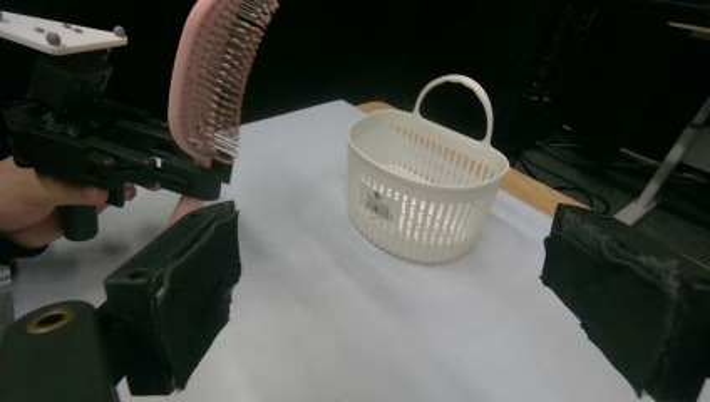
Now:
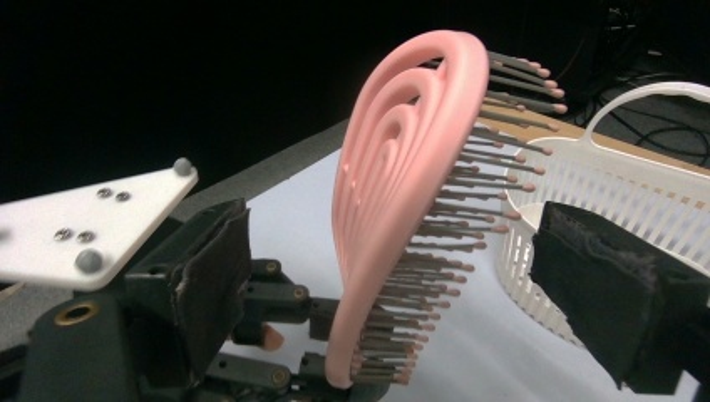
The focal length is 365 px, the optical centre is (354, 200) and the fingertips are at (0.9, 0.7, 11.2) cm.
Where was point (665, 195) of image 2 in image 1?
[455, 156]
